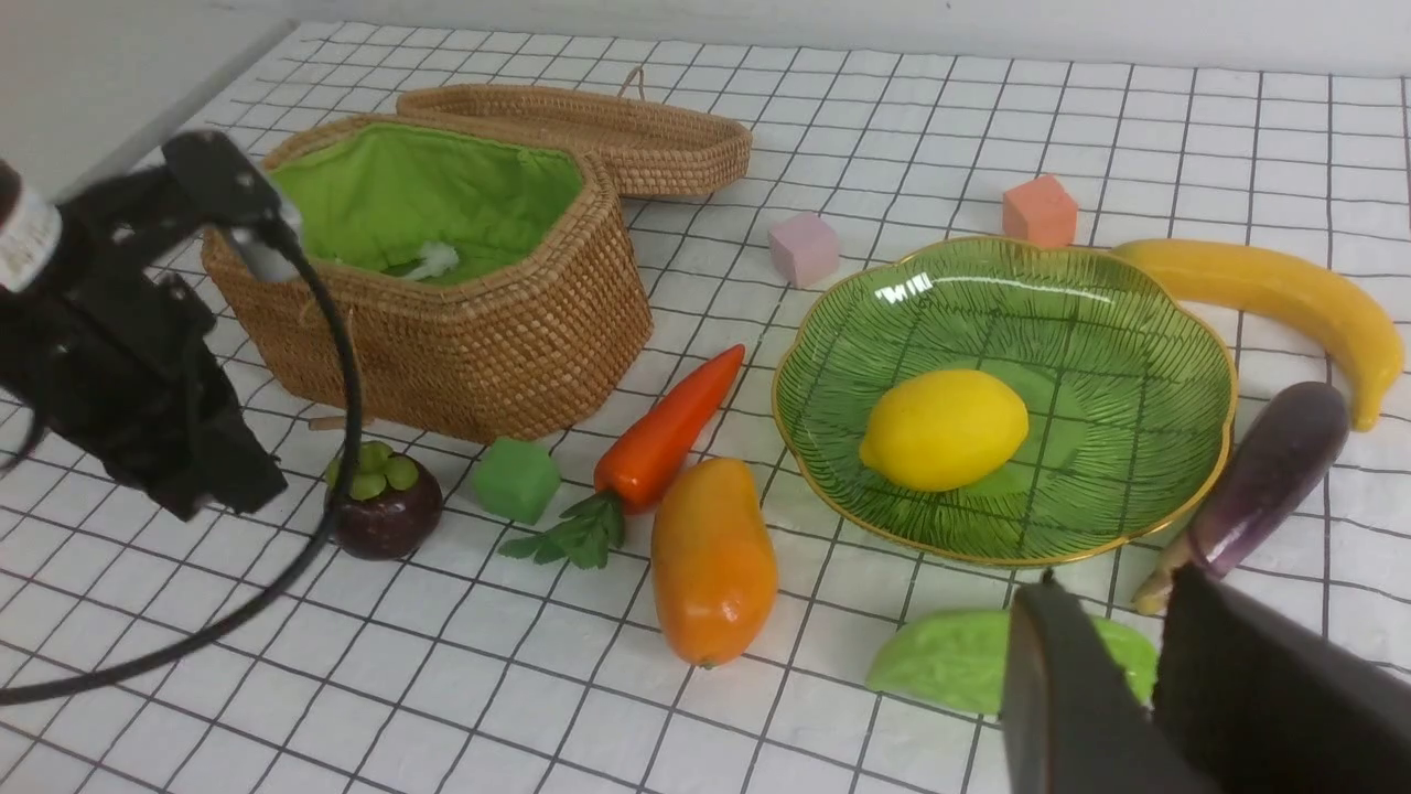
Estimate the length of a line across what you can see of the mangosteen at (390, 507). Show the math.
True size ~ 6.2 cm
Edges: (372, 559), (409, 457)
Apparent size = sqrt((409 - 372)**2 + (559 - 457)**2) = 109 px
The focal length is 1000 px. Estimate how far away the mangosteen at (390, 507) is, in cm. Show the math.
Distance = focal length * true size / apparent size = 1000 * 6.2 / 109 = 56.9 cm
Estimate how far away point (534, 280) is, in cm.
56.0
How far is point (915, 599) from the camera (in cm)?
52.4
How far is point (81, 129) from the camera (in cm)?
104.0
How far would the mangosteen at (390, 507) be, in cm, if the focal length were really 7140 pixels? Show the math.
Distance = focal length * true size / apparent size = 7140 * 6.2 / 109 = 406.1 cm
